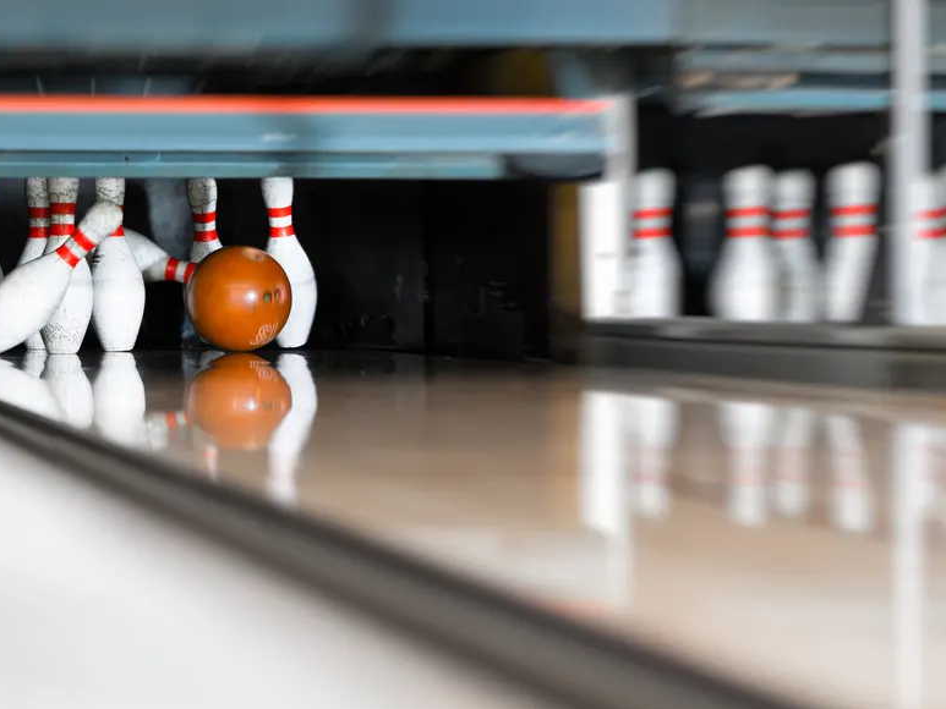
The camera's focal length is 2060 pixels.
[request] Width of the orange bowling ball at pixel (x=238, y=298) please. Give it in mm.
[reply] 207mm
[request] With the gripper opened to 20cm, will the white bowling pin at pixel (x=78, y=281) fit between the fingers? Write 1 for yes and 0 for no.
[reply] 1
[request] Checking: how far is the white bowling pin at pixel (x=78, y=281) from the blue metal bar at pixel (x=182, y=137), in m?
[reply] 0.560m
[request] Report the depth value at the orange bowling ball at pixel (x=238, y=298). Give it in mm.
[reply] 4040mm
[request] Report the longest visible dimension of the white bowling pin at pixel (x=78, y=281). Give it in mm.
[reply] 362mm
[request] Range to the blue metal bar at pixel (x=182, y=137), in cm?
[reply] 385.5cm
